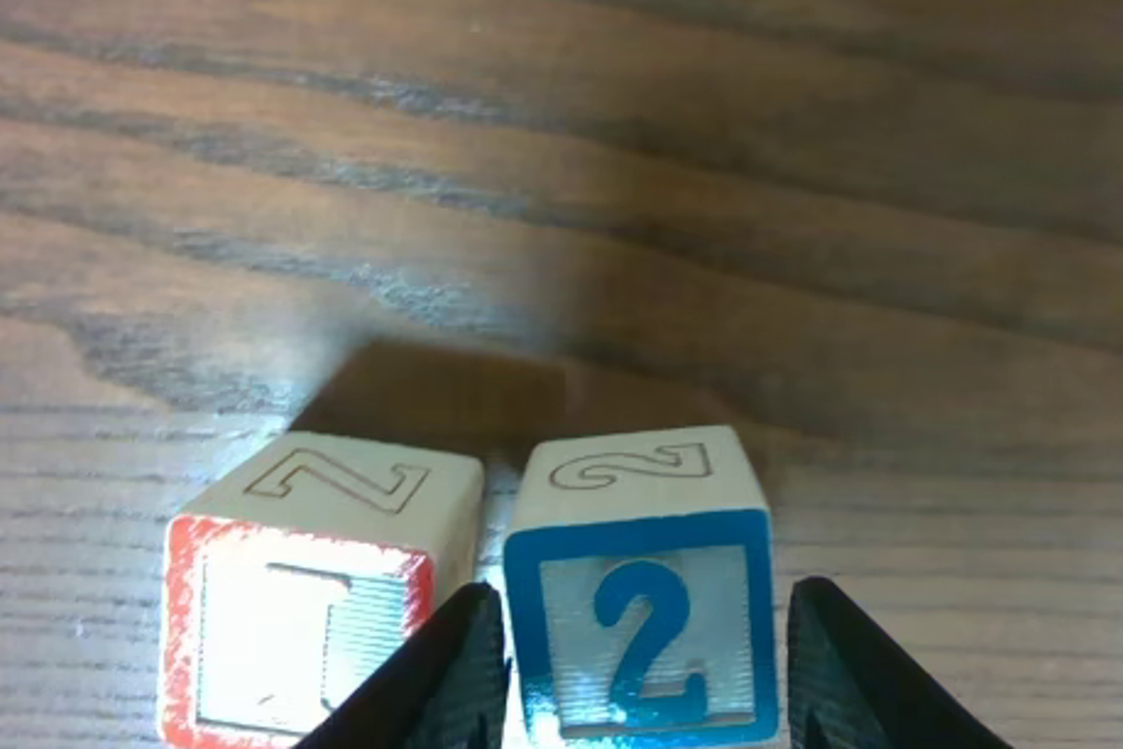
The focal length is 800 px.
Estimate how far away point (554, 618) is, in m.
0.087
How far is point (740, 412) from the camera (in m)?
0.115
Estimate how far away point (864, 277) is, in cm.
11.2
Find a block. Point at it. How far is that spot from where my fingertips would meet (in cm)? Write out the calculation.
Where the fingertips would meet: at (634, 643), depth ≈ 9.5 cm
Block: at (639, 547), depth ≈ 8.6 cm
Ahead = object depth - fingertip depth = 8.6 - 9.5 = -0.9 cm
Right of the fingertips ≈ 0.1 cm
Down from the fingertips ≈ -1.4 cm
Distance = √(ahead² + right² + down²) = √((-0.9)² + 0.1² + (-1.4)²) = 1.7 cm
